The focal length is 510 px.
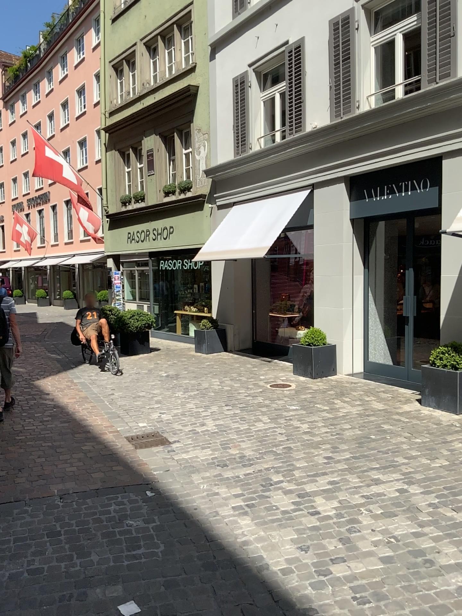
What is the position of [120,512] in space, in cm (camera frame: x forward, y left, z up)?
(357, 78, -144)

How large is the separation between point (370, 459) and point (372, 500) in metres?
0.77

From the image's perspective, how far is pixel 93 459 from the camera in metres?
4.62

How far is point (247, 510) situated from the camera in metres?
3.59

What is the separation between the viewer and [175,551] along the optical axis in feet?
10.1

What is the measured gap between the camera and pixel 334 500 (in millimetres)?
3730

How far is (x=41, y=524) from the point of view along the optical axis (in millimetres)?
3381

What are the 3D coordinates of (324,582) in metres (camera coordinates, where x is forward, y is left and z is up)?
(2.79, -0.51, -1.50)

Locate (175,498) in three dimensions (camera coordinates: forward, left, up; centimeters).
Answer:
(381, 42, -142)

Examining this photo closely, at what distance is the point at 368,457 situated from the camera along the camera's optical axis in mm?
4512

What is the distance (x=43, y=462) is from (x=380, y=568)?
3026 millimetres

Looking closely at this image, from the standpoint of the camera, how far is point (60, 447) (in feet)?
16.3

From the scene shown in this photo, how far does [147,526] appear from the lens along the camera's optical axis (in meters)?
3.36

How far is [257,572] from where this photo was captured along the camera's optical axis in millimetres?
2875
